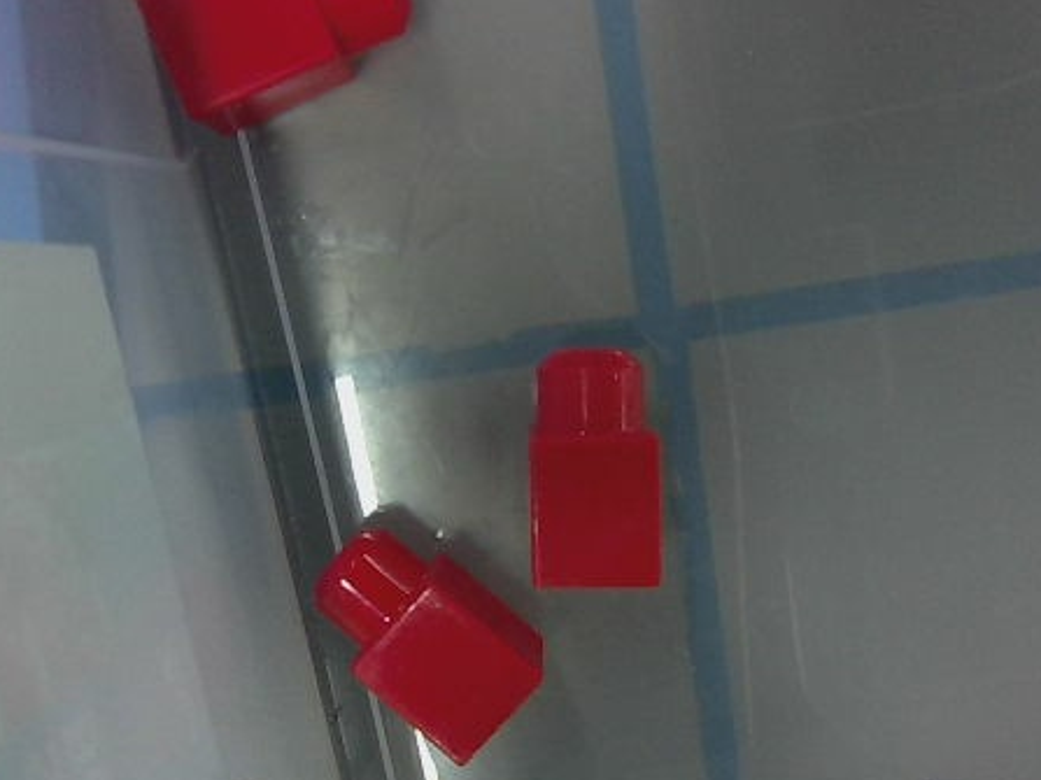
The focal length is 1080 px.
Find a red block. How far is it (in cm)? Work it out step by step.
Pixel: (448, 655)
Endpoints: (337, 559), (511, 711)
Apparent size = sqrt((511 - 337)^2 + (711 - 559)^2) = 231 px
Physical size ≈ 5.6 cm
Depth = focal length * physical size / apparent size = 1080 * 5.6 / 231 = 26.2 cm
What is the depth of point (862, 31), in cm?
27.6
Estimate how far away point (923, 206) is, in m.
0.28
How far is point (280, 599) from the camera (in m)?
0.29
